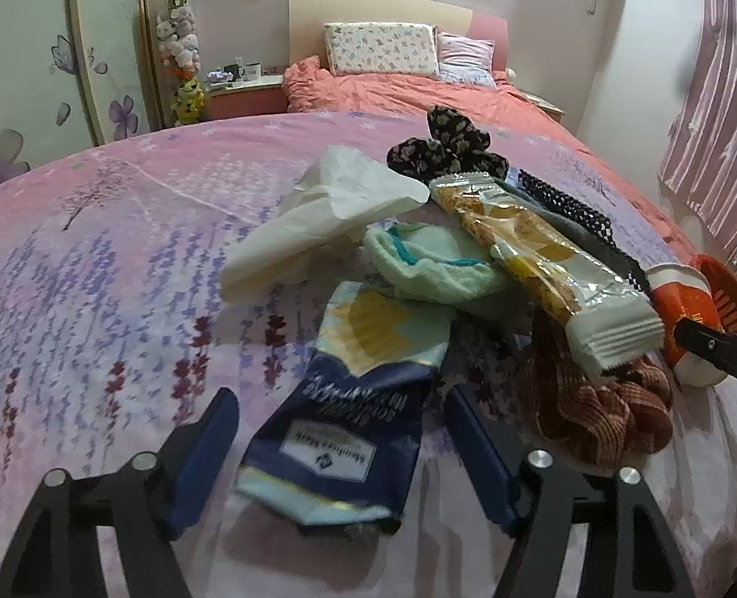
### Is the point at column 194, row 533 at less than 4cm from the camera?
No.

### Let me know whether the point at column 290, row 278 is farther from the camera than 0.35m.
No.

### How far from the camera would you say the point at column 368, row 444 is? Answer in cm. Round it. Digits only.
10

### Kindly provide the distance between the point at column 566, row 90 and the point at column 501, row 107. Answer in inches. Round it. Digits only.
57

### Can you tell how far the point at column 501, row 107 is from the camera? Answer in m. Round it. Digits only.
1.50

